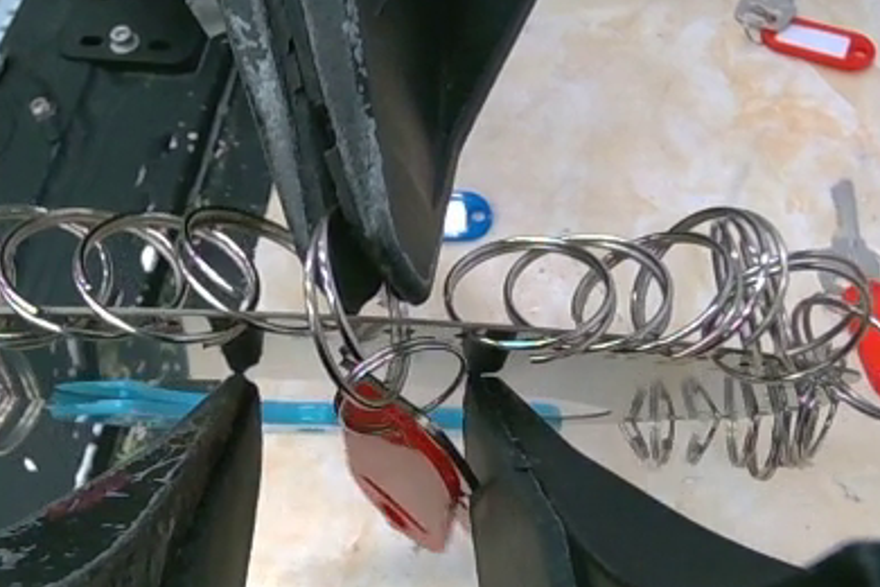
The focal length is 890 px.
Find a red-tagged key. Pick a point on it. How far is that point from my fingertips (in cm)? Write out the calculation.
Where the fingertips would meet: pixel (367, 396), depth ~ 14.9 cm
Red-tagged key: pixel (808, 41), depth ~ 38.8 cm
Ahead = object depth - fingertip depth = 38.8 - 14.9 = 23.9 cm
Right of the fingertips ~ 18.9 cm
Down from the fingertips ~ -12.4 cm
Distance = sqrt(ahead**2 + right**2 + down**2) = sqrt(23.9**2 + 18.9**2 + (-12.4)**2) = 32.9 cm
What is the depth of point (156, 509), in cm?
8.9
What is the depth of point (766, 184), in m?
0.36
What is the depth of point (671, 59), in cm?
39.6
